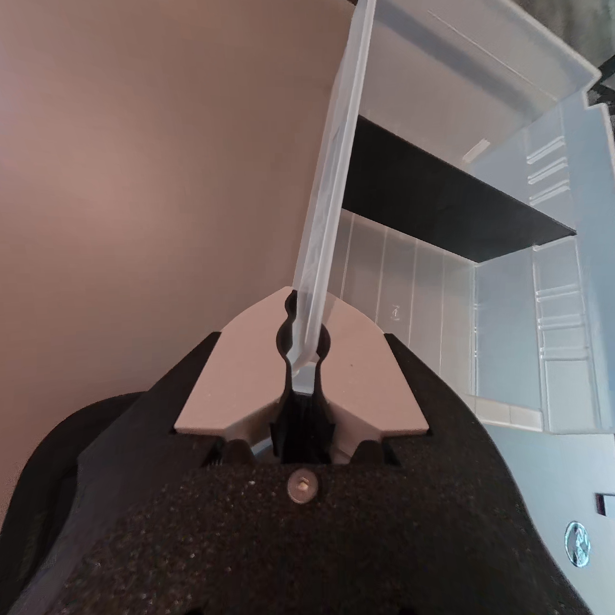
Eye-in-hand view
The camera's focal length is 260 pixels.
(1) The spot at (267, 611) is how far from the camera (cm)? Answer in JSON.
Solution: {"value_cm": 3.7}
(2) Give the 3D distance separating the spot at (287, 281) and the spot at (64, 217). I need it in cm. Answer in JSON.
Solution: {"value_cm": 14.4}
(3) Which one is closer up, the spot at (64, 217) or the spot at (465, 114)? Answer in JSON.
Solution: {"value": "spot at (64, 217)"}
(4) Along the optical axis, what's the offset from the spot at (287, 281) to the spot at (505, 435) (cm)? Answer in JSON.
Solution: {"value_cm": 3.8}
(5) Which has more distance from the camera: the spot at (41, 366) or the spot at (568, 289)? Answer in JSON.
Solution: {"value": "spot at (568, 289)"}
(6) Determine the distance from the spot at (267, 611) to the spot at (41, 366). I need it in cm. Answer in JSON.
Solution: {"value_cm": 17.4}
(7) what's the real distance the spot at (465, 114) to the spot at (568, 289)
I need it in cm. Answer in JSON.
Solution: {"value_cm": 18.7}
